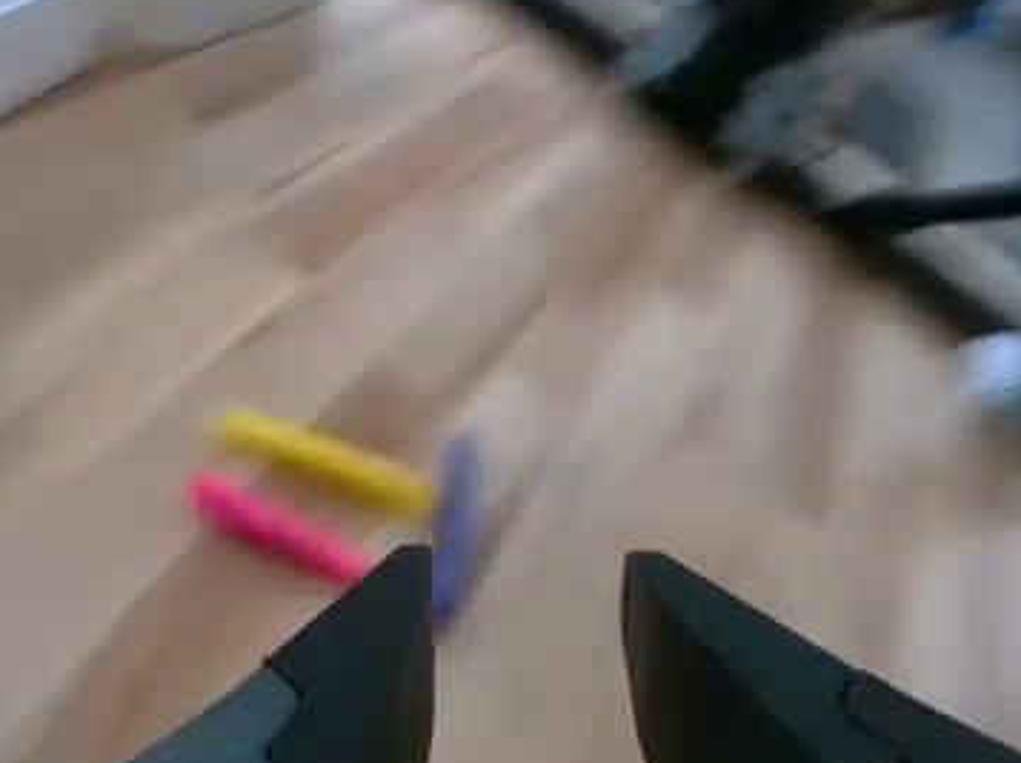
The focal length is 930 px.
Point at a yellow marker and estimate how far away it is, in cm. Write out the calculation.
Pixel: (376, 481)
Endpoints: (221, 418), (431, 502)
Apparent span = √((431 − 221)² + (502 − 418)²) = 226 px
Actual span ≈ 8.2 cm
Distance from the camera = focal length × actual span ÷ apparent span = 930 × 8.2 ÷ 226 = 33.7 cm
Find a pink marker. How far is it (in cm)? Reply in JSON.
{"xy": [261, 524], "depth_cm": 30.8}
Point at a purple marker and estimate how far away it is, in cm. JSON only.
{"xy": [459, 510], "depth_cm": 35.8}
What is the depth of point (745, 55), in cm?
63.0
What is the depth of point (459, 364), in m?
0.41
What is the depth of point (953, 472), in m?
0.55
